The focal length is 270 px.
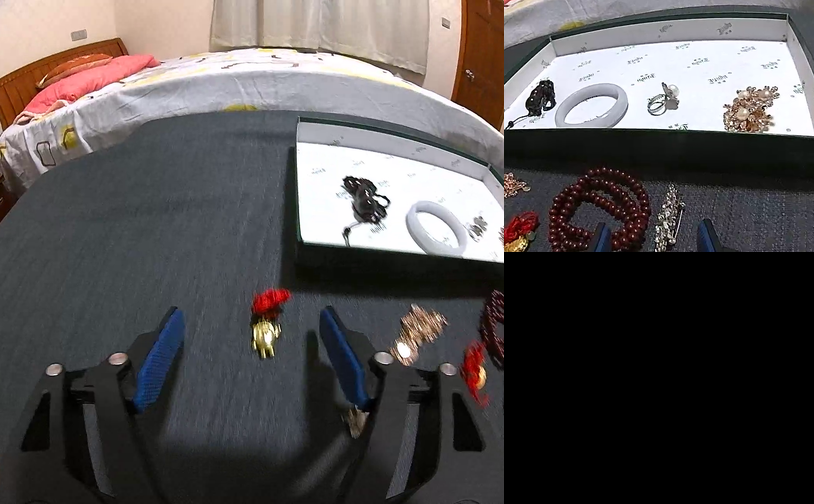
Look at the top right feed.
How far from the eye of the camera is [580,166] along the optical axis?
19.3cm

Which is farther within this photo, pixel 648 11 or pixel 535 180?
pixel 648 11

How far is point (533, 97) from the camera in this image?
264 millimetres

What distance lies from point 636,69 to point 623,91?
5.5 cm

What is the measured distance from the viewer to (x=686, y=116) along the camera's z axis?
8.35 inches

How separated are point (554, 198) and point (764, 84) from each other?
0.193m

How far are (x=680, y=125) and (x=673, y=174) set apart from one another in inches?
1.87

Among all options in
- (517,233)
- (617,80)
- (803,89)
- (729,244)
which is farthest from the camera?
(617,80)

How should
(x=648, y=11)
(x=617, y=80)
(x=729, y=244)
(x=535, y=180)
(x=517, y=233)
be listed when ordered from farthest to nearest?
(x=648, y=11)
(x=617, y=80)
(x=535, y=180)
(x=517, y=233)
(x=729, y=244)

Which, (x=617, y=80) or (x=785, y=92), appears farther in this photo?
(x=617, y=80)

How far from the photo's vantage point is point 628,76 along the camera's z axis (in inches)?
11.10

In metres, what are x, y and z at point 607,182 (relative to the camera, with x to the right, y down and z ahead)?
(-0.033, 0.036, 0.169)

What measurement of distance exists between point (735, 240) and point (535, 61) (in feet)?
1.106

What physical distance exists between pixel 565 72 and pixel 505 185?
7.20 inches

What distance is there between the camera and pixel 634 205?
150 mm

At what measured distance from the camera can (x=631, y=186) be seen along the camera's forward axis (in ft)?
0.544

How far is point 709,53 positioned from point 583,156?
181 mm

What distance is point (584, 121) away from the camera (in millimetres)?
230

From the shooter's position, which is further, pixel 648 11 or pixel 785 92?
pixel 648 11

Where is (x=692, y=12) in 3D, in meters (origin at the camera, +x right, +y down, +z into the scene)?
(0.062, -0.213, 0.472)

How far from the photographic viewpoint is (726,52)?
28.6cm

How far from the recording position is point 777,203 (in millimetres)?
140

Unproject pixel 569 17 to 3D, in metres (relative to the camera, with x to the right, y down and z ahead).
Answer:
(-0.214, -0.269, 0.598)
